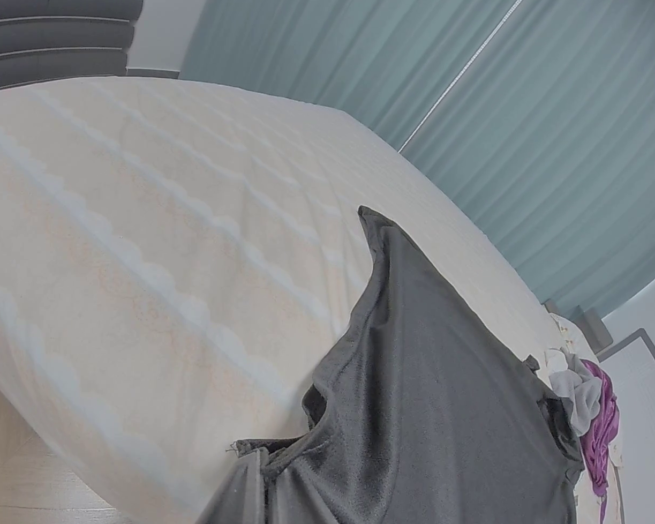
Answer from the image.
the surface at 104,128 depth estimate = 21.1 cm.
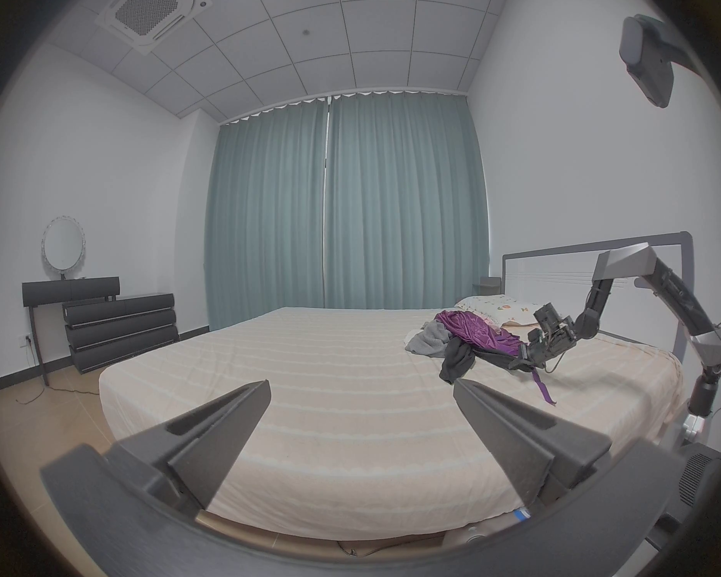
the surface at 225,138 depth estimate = 201.9 cm.
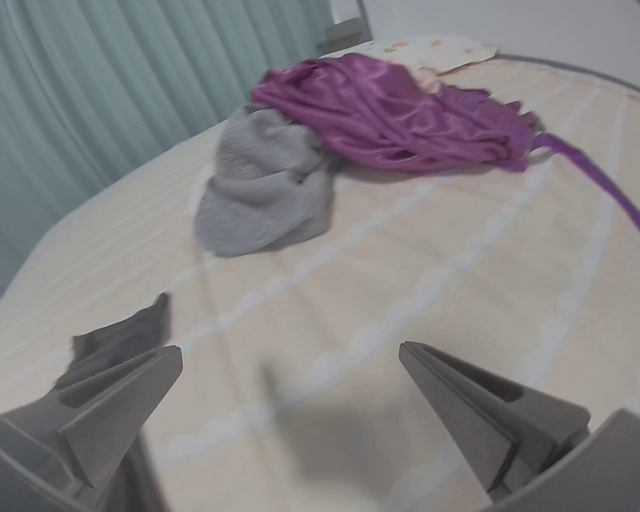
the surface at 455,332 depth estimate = 13.0 cm.
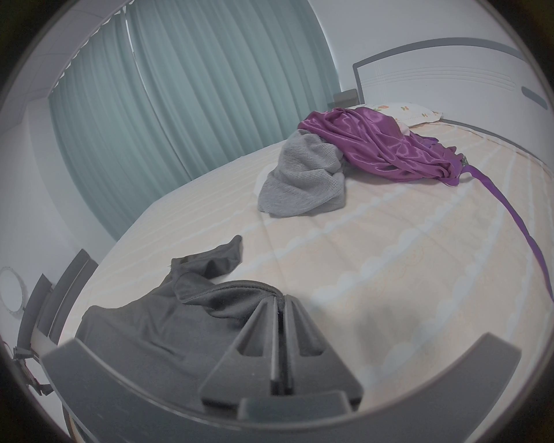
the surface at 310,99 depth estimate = 116.7 cm.
